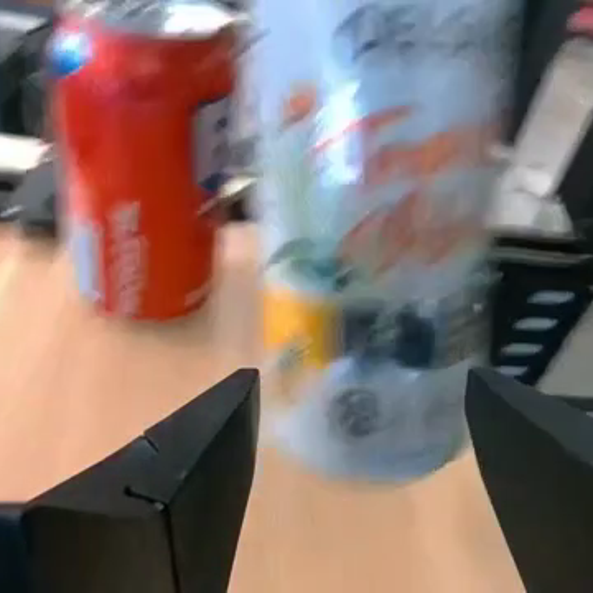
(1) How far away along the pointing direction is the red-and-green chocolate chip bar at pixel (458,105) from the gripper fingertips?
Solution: I don't see the red-and-green chocolate chip bar anywhere in the frame.
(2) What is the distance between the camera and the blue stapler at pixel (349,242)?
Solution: This photo doesn't show any blue stapler.
